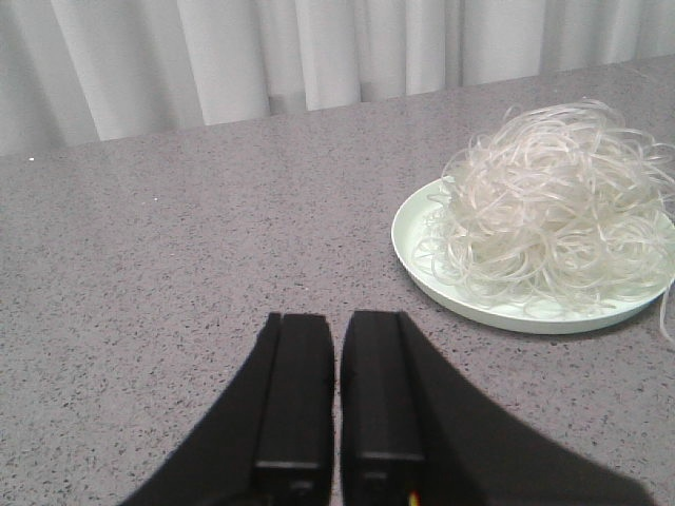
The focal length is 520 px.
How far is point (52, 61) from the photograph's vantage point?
62.9 centimetres

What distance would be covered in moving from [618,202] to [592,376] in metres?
0.105

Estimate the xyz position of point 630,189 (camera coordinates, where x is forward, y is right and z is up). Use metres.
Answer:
(0.312, 0.174, 0.024)

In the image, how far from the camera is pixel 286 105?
68.7 centimetres

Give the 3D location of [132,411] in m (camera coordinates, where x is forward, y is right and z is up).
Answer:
(0.287, -0.113, -0.100)

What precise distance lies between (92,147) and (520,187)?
1.698 feet

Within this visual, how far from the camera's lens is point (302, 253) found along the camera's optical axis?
395 millimetres

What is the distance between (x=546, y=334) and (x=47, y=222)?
0.430m

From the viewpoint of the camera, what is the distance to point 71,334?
1.133ft

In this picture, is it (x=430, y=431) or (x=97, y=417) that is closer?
(x=430, y=431)

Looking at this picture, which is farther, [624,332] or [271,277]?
[271,277]

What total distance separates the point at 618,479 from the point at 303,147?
0.517 m

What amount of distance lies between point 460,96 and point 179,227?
0.376m

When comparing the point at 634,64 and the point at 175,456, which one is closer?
the point at 175,456

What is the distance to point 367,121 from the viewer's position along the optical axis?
0.600 metres

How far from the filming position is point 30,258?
0.430 meters

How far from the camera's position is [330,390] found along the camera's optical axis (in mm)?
91

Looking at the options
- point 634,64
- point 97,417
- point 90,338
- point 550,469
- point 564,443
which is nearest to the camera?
point 550,469

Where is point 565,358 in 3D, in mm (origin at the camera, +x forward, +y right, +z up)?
(285, 124, -71)

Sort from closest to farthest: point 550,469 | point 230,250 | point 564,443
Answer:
1. point 550,469
2. point 564,443
3. point 230,250

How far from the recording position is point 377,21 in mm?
641

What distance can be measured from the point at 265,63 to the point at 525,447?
639 millimetres

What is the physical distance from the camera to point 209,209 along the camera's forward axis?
1.536 ft
